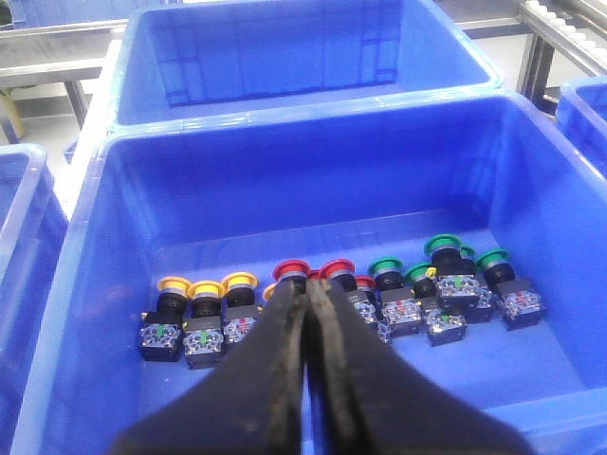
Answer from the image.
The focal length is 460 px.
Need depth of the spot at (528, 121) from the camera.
Around 45.4 cm.

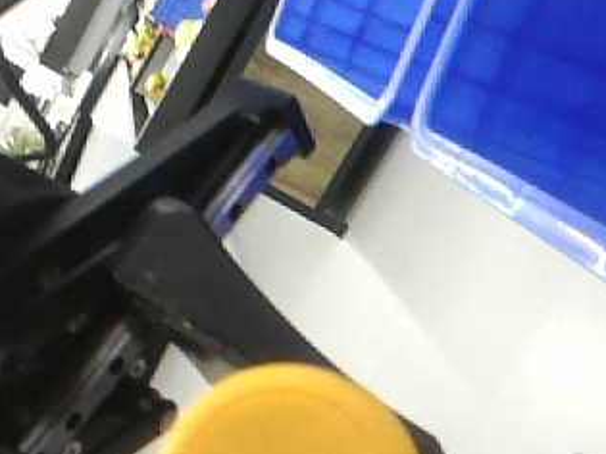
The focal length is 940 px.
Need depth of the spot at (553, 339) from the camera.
Around 190.9 cm.

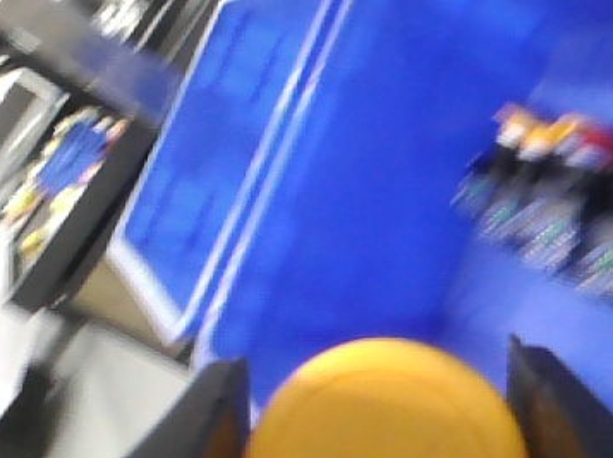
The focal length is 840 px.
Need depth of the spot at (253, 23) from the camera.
Around 100.4 cm.

